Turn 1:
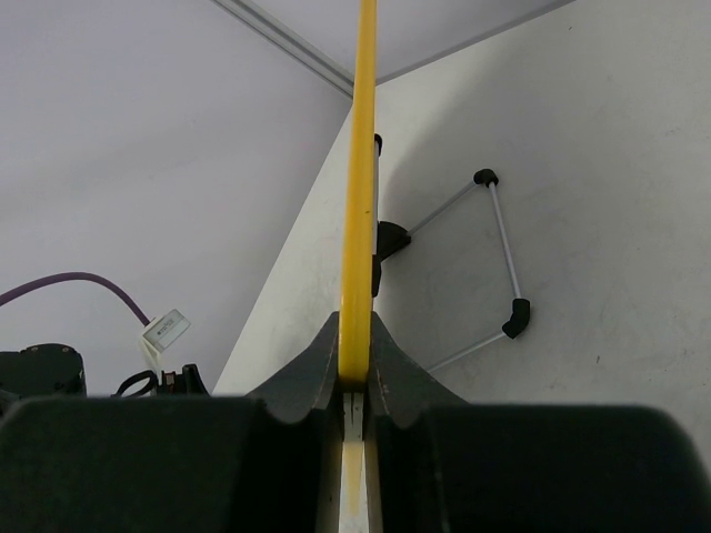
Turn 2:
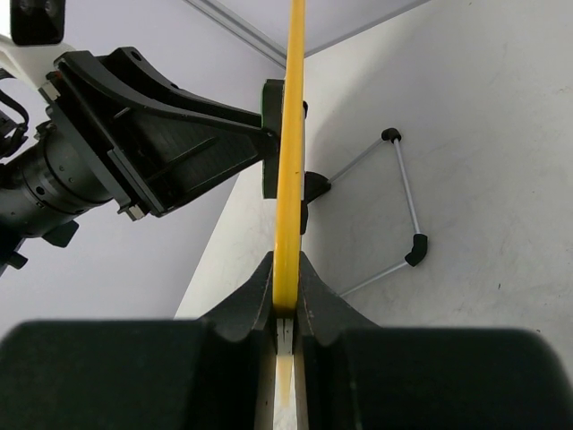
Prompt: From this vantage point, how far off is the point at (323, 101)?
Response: 0.535 m, roughly.

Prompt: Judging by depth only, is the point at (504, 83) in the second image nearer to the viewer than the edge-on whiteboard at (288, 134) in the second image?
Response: No.

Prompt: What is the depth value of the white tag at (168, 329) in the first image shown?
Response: The white tag at (168, 329) in the first image shown sits about 0.427 m away.

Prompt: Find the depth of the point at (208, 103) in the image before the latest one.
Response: Somewhere near 0.710 m.

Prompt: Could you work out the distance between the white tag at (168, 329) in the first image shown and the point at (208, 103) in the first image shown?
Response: Somewhere around 0.442 m.

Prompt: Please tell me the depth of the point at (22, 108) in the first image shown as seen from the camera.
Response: Approximately 0.613 m.

